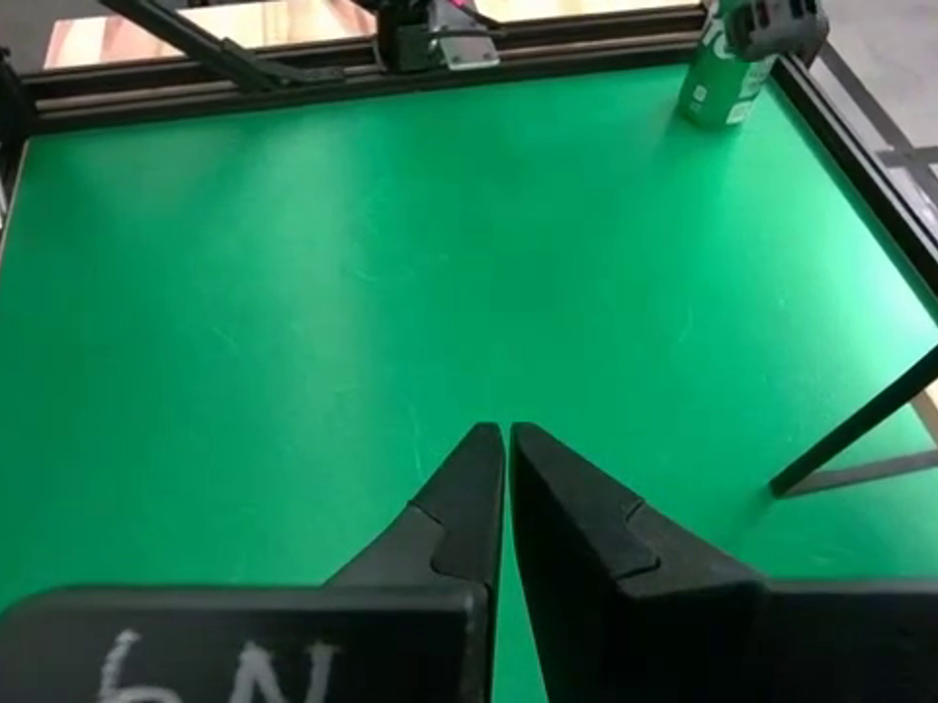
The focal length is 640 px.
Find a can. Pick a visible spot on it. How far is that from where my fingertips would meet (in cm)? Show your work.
Where the fingertips would meet: at (517, 452), depth ≈ 10.9 cm
Can: at (725, 79), depth ≈ 54.2 cm
Ahead = object depth − fingertip depth = 54.2 − 10.9 = 43.3 cm
Right of the fingertips ≈ 22.2 cm
Down from the fingertips ≈ -24.7 cm
Distance = √(ahead² + right² + down²) = √(43.3² + 22.2² + (-24.7)²) = 54.6 cm
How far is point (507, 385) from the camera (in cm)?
44.2
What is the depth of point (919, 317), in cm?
47.9
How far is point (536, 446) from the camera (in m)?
0.094
